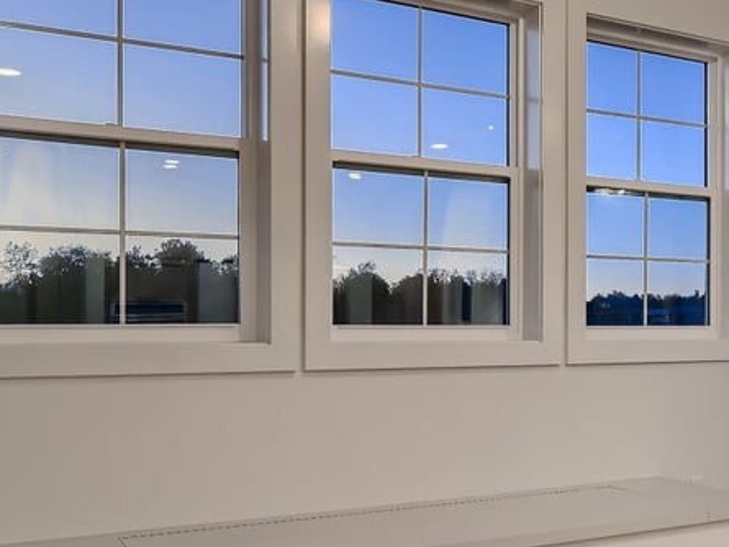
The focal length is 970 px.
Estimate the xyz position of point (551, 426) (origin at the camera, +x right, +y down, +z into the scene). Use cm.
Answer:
(70, 57, 354)

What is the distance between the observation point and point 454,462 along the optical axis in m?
3.37

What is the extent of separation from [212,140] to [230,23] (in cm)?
40

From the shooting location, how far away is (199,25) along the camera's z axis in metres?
3.27

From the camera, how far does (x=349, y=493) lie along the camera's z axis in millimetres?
3222

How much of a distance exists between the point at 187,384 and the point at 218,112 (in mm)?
877

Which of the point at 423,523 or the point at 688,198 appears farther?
the point at 688,198

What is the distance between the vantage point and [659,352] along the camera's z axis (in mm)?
3747

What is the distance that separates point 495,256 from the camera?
3630mm

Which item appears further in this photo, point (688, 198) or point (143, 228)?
point (688, 198)

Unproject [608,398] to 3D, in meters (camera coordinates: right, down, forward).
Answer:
(0.95, 0.49, 3.65)

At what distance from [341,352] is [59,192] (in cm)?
96

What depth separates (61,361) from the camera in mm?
2914

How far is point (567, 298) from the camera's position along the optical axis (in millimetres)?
3589

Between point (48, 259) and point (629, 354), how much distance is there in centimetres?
207

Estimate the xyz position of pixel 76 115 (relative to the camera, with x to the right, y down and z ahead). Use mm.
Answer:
(-826, -460, 3109)

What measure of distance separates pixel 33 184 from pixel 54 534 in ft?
3.31

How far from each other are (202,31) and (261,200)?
22.1 inches

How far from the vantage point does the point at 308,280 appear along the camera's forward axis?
3.19 m

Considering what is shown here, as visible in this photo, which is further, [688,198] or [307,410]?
[688,198]

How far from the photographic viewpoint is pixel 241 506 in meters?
3.10
